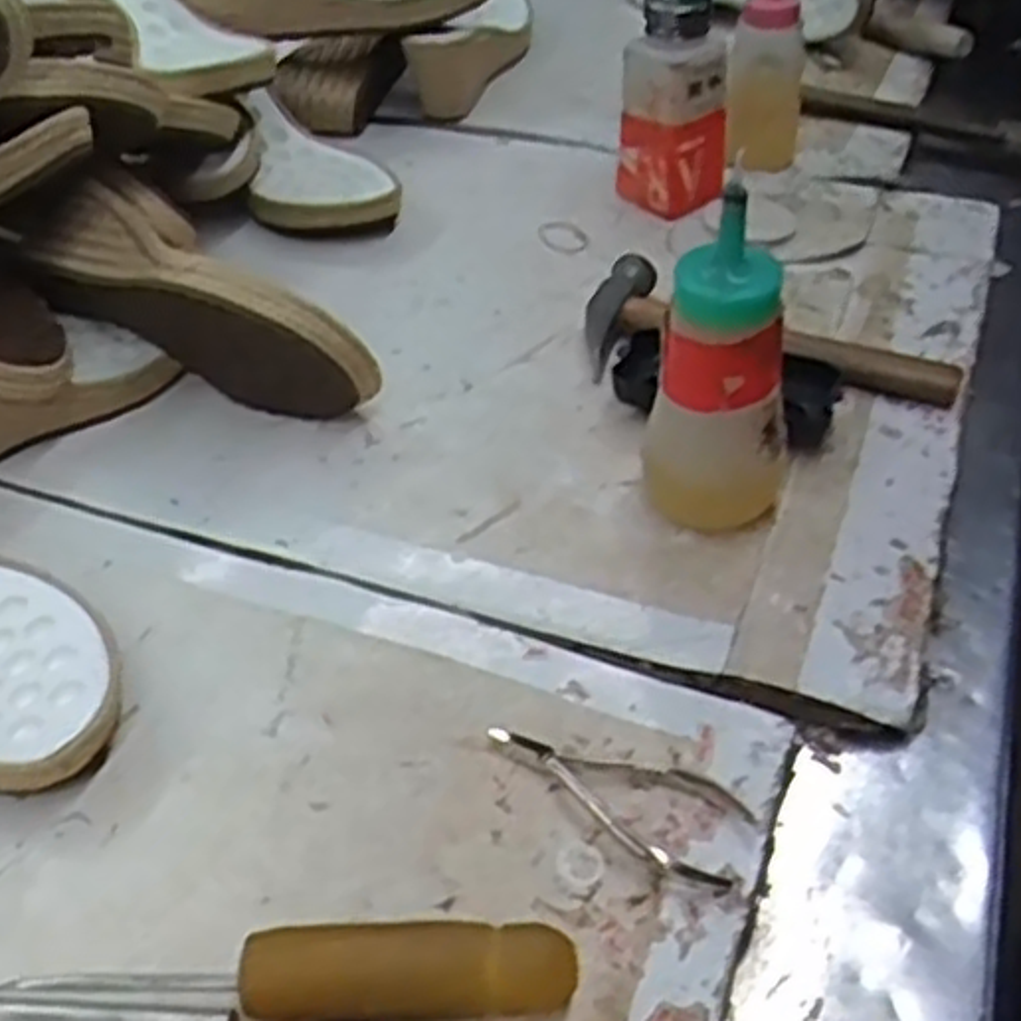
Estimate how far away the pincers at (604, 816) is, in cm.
43.6
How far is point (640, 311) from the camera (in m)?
0.607
